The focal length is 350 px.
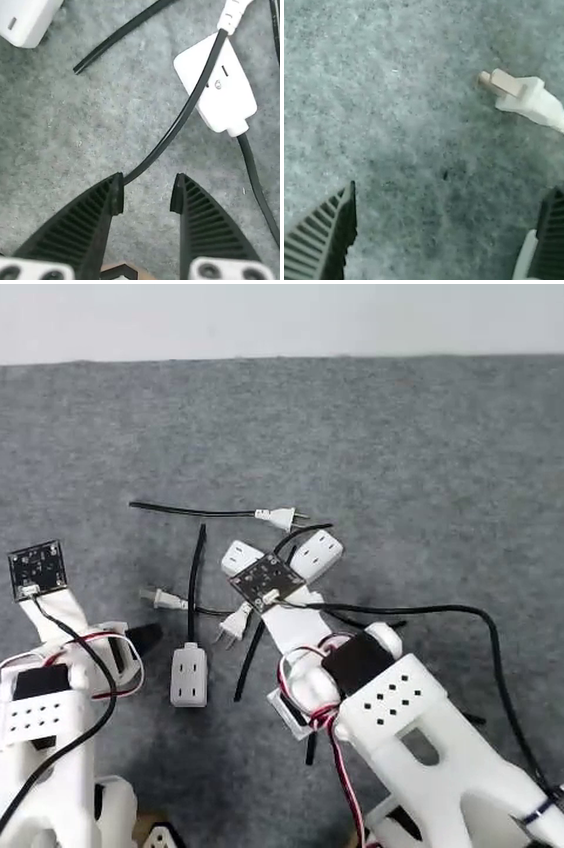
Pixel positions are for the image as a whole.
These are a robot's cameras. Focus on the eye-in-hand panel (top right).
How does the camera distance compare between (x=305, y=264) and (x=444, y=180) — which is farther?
(x=444, y=180)

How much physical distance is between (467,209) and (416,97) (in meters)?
0.054

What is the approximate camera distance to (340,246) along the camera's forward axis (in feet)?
0.328

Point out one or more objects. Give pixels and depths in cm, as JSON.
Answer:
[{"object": "loose plug", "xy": [526, 95], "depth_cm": 14.3}]

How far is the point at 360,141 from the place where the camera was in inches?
5.93

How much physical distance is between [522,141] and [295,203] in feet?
0.337

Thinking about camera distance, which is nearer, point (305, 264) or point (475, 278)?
point (305, 264)

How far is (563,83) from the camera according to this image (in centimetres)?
16.8

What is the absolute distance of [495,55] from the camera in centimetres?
16.3

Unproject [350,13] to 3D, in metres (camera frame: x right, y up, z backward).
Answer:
(-0.033, 0.056, -0.154)

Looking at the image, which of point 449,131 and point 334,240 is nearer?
point 334,240

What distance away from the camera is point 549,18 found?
0.555 feet

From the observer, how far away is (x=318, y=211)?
3.95 inches

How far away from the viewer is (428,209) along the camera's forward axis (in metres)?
0.153

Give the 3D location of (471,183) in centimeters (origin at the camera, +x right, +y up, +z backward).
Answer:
(2.1, -1.9, -15.7)

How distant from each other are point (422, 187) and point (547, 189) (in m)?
0.056

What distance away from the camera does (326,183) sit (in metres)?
0.147

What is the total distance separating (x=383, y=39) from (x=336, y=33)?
0.067ft
